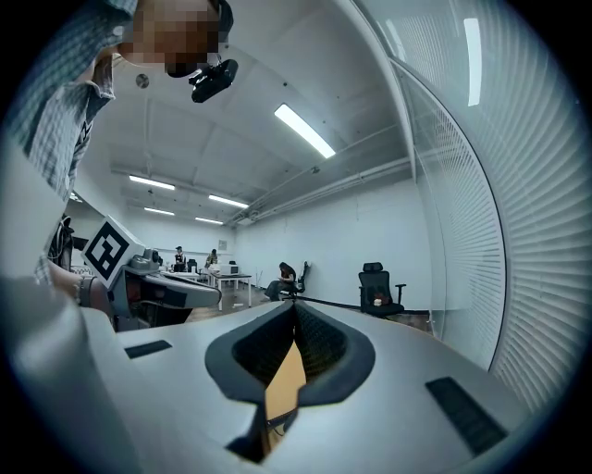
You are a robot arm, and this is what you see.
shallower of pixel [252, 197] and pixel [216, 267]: Pixel [216, 267].
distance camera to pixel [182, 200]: 4.66 meters.
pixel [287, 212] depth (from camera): 4.72 meters.
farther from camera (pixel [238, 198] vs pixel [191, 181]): Pixel [238, 198].
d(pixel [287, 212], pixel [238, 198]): 2.09 meters.
